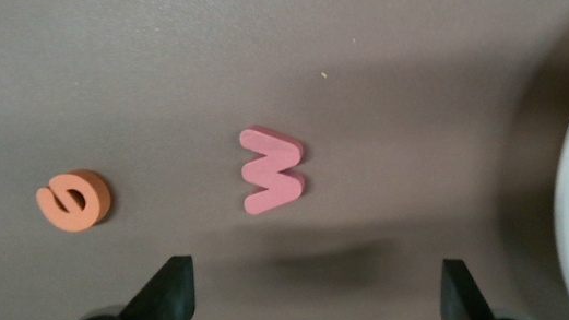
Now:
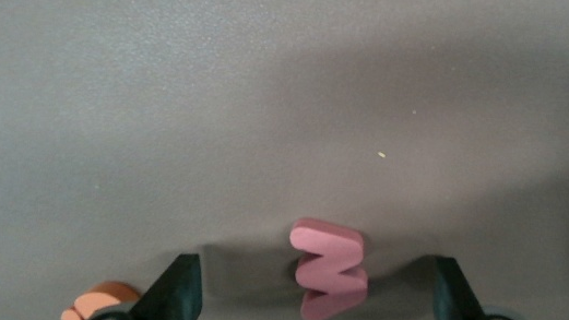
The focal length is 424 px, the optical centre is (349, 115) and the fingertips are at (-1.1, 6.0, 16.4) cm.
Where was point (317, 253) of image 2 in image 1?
[261, 153]
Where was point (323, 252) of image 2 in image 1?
[267, 153]
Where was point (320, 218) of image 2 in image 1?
[267, 126]
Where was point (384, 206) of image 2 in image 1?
[322, 120]
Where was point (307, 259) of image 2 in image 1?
[252, 157]
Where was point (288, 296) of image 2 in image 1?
[235, 187]
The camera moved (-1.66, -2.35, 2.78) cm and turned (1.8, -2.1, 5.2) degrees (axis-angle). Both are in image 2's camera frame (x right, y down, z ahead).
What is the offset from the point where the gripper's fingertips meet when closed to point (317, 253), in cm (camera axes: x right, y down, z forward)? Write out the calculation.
Match in image 1: (261, 153)
Lens distortion: small
Corrected for the turn = (261, 153) rotated by (-1.8, 2.1, -5.2) degrees = (281, 173)
Disparity in y = 173 - 253 = -80 px
Pixels from centre = 173 - 115 = 58 px
Depth = (focal length * move down - pixels from centre * move ahead) / disparity = (424 * (-2.35) - 58 * 2.78) / (-80) = (-996.4 - 161.24) / (-80) = -1157.64 / (-80) = 14.5 cm
Right of the camera = (x - centre x) * depth / focal length = (317 - 349) * 14.5 / 424 = -1.1 cm
Down from the camera = (y - centre y) * depth / focal length = (253 - 115) * 14.5 / 424 = 4.7 cm
From the fingertips = (right, down, depth) - fingertips = (-1.1, 4.7, 14.5) - (-1.1, 6.0, 16.4) = (0.0, -1.3, -1.9) cm
Would the fingertips close on that exact spot? maybe
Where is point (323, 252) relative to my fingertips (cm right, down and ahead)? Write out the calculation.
Match in image 1: (267, 153)
Lens distortion: small
Corrected for the turn = (267, 153) rotated by (-1.8, 2.1, -5.2) degrees = (287, 173)
Disparity in y = 173 - 252 = -79 px
Pixels from centre = 173 - 115 = 58 px
Depth = (focal length * move down - pixels from centre * move ahead) / disparity = (424 * (-2.35) - 58 * 2.78) / (-79) = (-996.4 - 161.24) / (-79) = -1157.64 / (-79) = 14.7 cm
Right of the camera = (x - centre x) * depth / focal length = (323 - 349) * 14.7 / 424 = -0.9 cm
Down from the camera = (y - centre y) * depth / focal length = (252 - 115) * 14.7 / 424 = 4.7 cm
From the fingertips = (right, down, depth) - fingertips = (-0.9, 4.7, 14.7) - (-1.1, 6.0, 16.4) = (0.2, -1.3, -1.7) cm
Would the fingertips close on that exact spot? maybe
